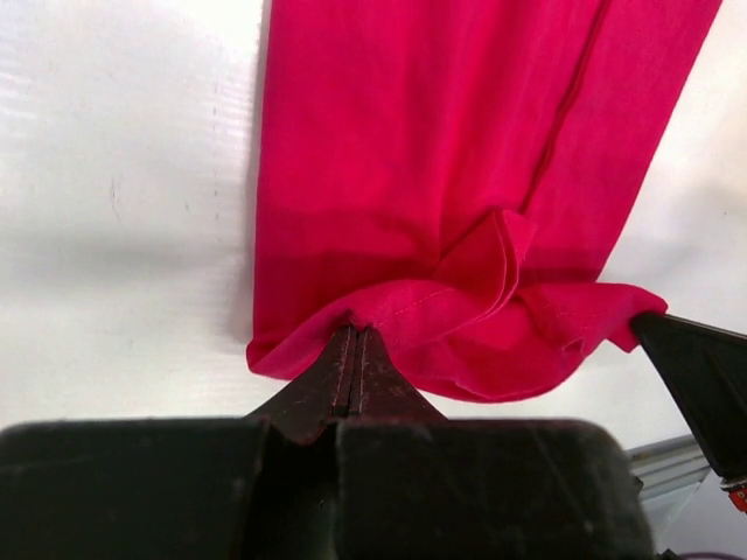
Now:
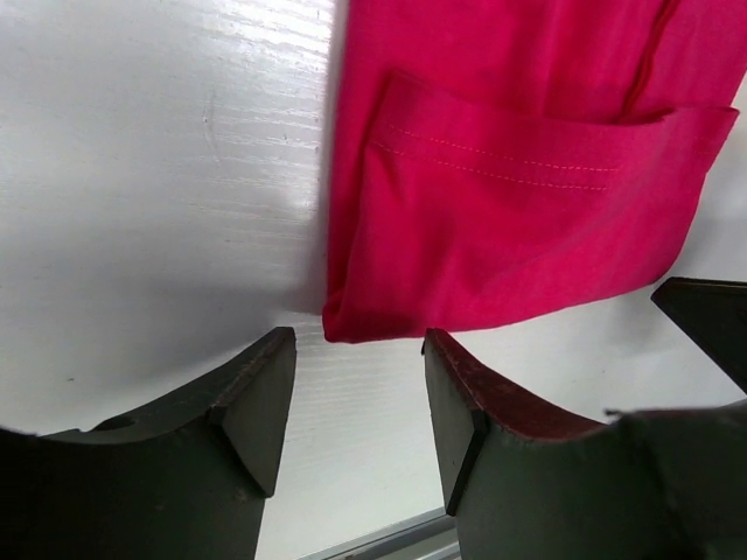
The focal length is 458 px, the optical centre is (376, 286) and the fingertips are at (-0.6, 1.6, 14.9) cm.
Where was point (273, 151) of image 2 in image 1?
[188, 216]
